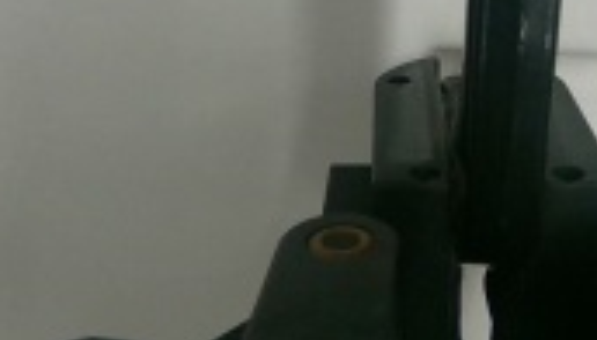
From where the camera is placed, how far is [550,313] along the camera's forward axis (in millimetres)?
82

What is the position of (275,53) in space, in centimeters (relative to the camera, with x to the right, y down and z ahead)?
(-0.5, -2.8, 18.2)

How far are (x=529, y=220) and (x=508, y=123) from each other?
0.011 metres

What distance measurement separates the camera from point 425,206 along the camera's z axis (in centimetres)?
8.3

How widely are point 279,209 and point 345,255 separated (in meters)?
0.119

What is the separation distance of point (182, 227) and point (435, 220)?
125 millimetres

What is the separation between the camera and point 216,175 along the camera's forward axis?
0.635ft

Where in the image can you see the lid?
(144, 32)

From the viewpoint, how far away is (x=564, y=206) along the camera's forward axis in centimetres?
7.9

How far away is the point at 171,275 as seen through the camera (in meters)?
0.204

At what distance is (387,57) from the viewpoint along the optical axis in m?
0.178

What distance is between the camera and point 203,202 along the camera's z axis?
0.196 meters

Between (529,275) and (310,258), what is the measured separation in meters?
0.025

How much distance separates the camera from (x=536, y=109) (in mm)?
77

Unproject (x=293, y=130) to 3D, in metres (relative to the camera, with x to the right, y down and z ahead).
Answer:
(-0.001, -0.010, 0.187)
